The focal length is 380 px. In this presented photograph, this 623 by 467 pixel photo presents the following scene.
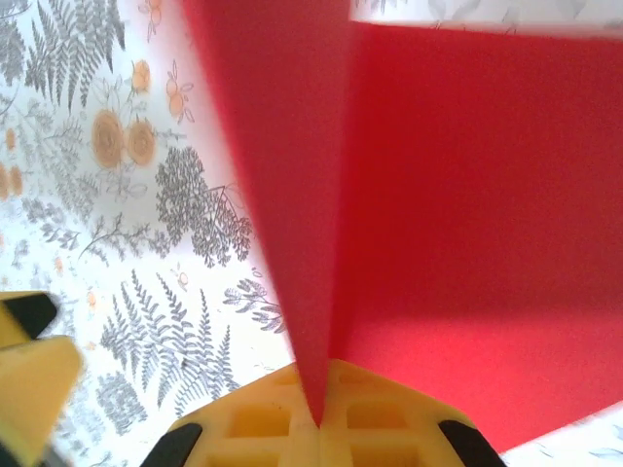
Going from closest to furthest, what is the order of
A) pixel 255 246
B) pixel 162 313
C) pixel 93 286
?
pixel 255 246, pixel 162 313, pixel 93 286

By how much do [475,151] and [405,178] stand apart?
24 millimetres

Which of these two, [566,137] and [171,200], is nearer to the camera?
[566,137]

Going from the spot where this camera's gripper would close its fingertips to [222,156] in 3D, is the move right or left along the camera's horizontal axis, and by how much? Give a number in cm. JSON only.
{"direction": "left", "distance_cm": 5.0}

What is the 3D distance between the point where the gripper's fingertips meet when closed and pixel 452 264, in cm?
6.6

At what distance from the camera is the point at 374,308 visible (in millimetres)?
142

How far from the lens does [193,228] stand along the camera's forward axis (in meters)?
0.221

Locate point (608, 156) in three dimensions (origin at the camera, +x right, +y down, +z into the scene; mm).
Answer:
(86, -23, 110)

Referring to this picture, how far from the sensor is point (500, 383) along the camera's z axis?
0.131m

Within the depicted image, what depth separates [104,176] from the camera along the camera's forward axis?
0.886 feet

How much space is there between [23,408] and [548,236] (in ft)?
0.584

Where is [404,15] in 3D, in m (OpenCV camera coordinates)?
(0.033, -0.080, 0.138)

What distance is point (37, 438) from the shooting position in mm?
125

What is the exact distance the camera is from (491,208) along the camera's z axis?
0.125 m

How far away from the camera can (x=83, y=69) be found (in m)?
0.269

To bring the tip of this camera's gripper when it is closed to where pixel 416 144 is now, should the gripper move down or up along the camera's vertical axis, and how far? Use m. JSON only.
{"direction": "up", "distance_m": 0.066}

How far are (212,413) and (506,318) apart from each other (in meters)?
0.103

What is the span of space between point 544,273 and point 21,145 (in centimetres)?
42.0

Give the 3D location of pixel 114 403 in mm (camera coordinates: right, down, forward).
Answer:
(-163, 139, 307)

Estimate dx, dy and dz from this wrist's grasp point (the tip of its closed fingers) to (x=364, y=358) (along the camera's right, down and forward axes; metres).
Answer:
(0.018, 0.012, 0.052)

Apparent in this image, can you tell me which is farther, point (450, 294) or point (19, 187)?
point (19, 187)

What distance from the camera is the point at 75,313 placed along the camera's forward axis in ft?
1.068

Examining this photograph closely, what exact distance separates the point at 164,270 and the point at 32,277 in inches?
8.85

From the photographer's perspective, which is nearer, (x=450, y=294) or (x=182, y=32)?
(x=450, y=294)

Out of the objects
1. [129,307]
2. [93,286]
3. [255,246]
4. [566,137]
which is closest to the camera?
[566,137]

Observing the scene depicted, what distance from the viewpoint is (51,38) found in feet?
0.950

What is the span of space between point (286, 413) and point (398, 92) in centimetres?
10.9
